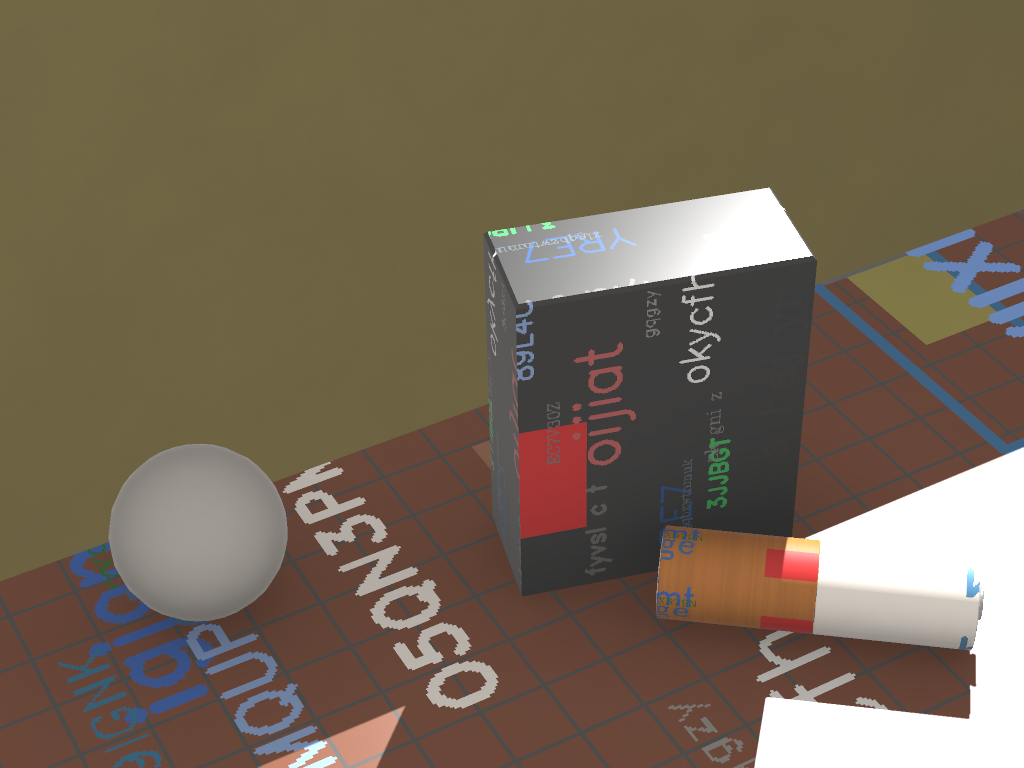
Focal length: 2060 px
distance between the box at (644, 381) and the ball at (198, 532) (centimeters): 10.2
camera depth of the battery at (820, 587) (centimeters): 45.1
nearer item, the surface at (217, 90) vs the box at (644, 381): box at (644, 381)
